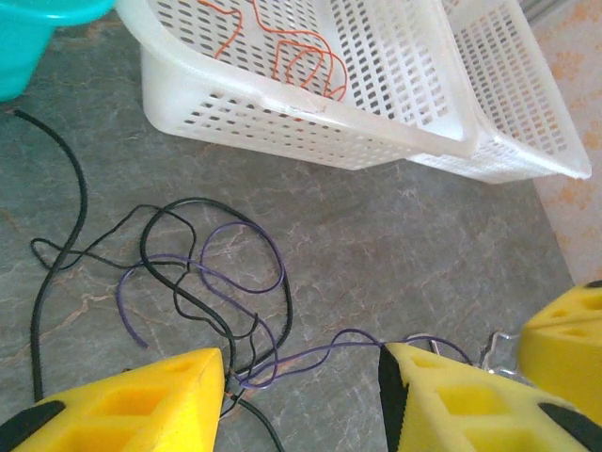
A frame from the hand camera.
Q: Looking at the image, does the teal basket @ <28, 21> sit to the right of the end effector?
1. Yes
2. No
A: 2
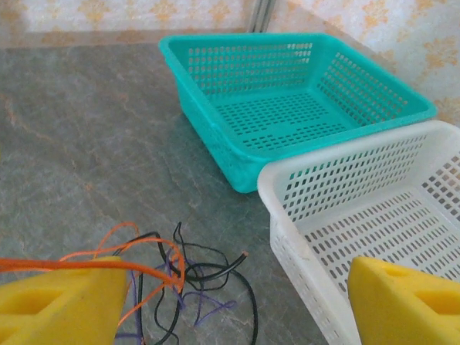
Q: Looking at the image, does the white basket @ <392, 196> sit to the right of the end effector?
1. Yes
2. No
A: 1
